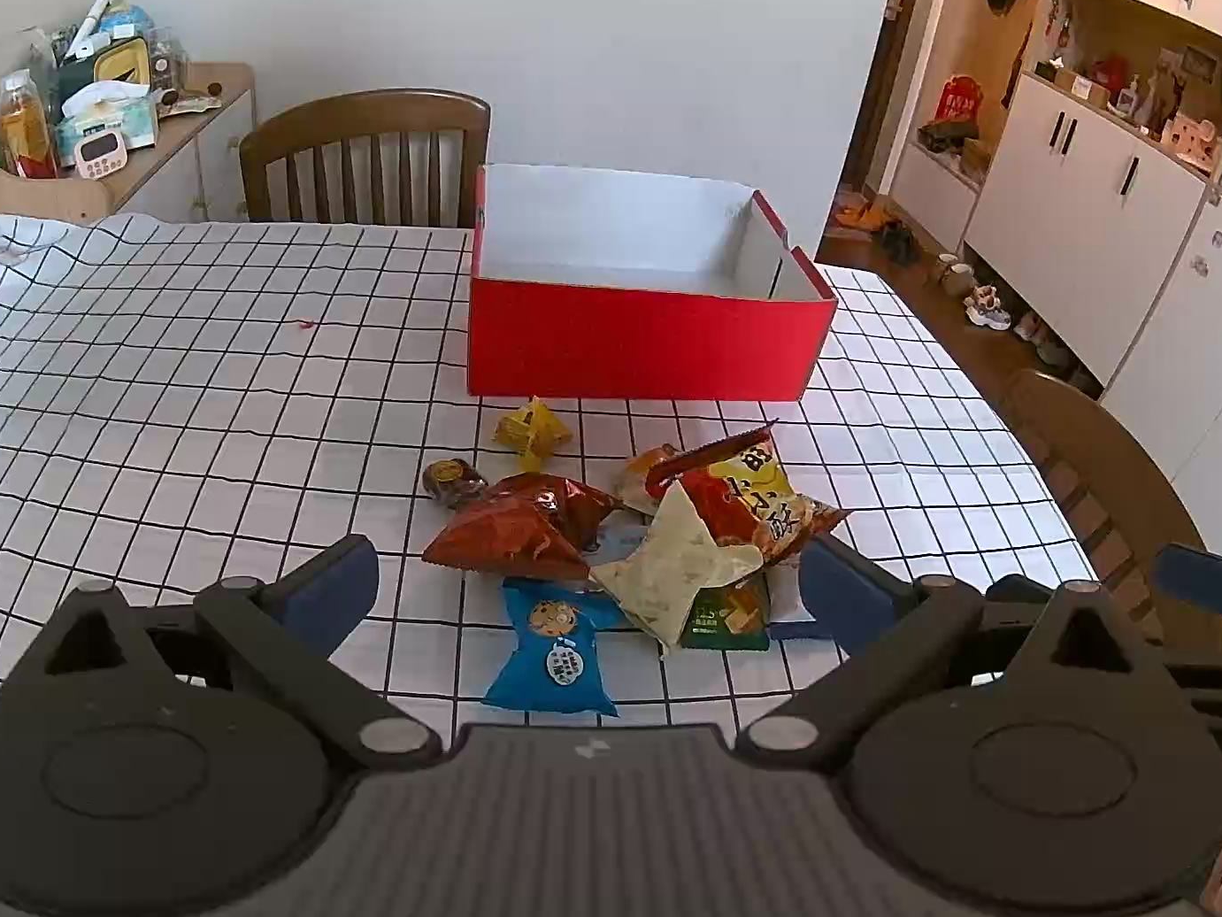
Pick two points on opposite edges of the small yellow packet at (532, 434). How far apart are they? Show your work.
True size ≈ 4.0 cm
Edges: (509, 412), (551, 453)
Size in pixels = √((551 − 509)² + (453 − 412)²) = 59 px
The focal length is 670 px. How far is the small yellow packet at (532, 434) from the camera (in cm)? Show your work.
Depth = focal length × true size ÷ size in pixels = 670 × 4.0 ÷ 59 = 45.4 cm
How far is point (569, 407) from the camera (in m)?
0.520
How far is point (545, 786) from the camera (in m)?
0.052
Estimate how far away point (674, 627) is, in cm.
34.6
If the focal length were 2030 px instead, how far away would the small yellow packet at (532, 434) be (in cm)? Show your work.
Depth = focal length × true size ÷ size in pixels = 2030 × 4.0 ÷ 59 = 137.6 cm
